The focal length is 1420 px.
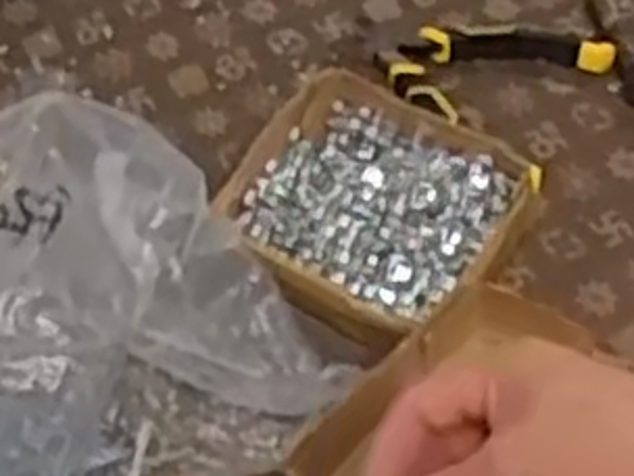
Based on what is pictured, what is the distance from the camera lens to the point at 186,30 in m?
0.852

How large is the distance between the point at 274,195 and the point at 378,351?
109 millimetres

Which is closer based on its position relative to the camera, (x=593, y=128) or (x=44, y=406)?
(x=44, y=406)

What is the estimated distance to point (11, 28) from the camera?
842mm

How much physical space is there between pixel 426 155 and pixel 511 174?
4.9cm

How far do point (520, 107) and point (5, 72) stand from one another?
0.975 feet

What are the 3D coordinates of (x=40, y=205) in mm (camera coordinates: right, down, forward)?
(-141, -17, 727)

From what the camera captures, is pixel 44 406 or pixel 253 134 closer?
pixel 44 406

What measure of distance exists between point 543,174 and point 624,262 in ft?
0.208

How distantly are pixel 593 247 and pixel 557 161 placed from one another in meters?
0.057

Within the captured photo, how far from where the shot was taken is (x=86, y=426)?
669mm

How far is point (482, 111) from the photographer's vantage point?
2.649 feet

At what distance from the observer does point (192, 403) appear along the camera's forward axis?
0.702 metres

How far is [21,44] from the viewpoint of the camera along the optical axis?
2.727 ft

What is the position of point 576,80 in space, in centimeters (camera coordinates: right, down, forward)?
(15.0, -9.1, 81.9)

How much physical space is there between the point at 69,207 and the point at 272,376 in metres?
0.139

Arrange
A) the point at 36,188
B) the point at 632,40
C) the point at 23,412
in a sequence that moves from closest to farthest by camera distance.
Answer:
1. the point at 23,412
2. the point at 36,188
3. the point at 632,40

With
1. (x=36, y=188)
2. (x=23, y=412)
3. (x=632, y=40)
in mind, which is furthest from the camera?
(x=632, y=40)

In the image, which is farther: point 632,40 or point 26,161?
point 632,40

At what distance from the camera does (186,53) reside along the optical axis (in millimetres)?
842

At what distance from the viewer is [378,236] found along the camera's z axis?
734 mm

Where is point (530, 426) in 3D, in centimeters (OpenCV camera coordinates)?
(7.1, 6.3, 47.5)

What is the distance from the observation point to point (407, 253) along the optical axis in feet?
2.381
